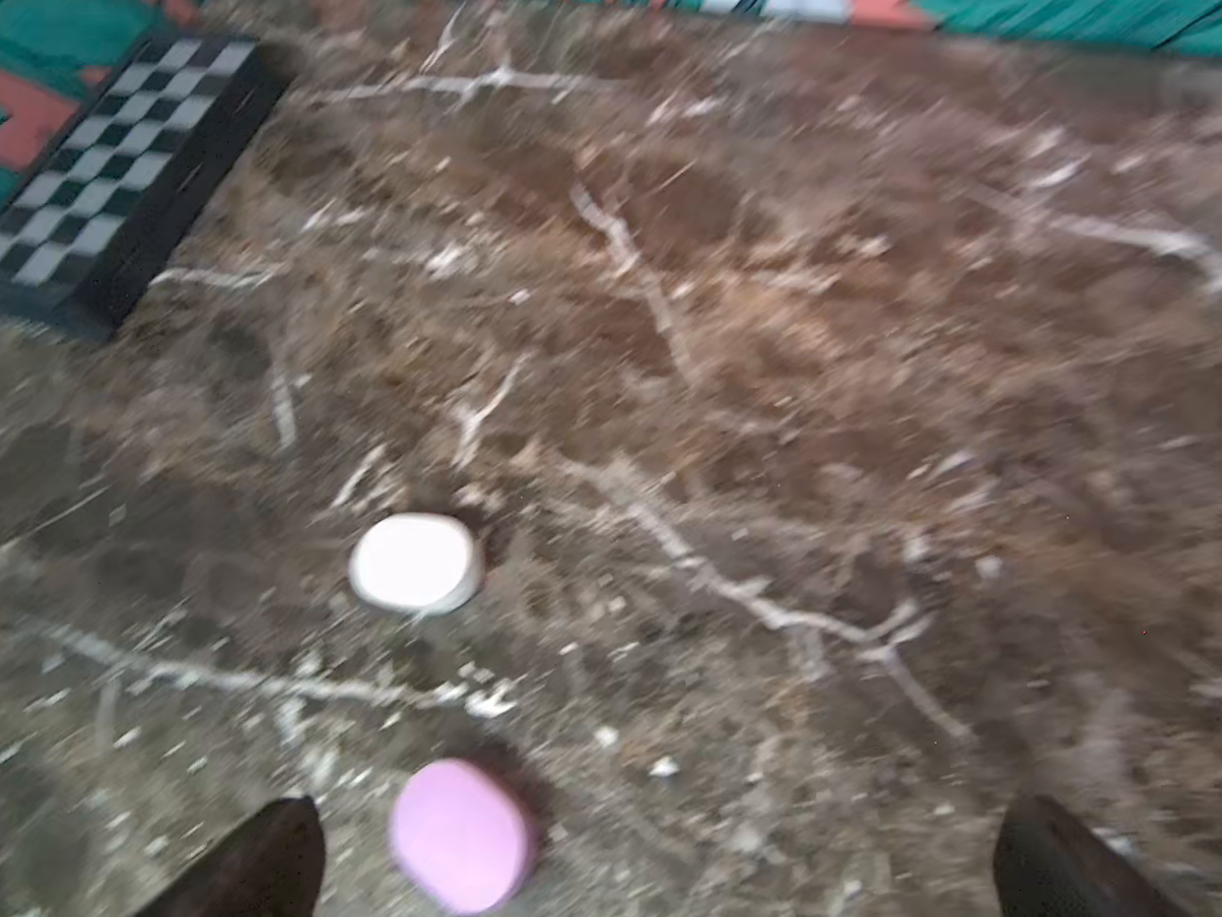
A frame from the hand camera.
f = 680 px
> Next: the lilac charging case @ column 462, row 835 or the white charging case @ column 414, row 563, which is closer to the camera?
The lilac charging case is closer to the camera.
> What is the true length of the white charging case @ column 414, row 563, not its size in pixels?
Somewhere around 6.6 centimetres.
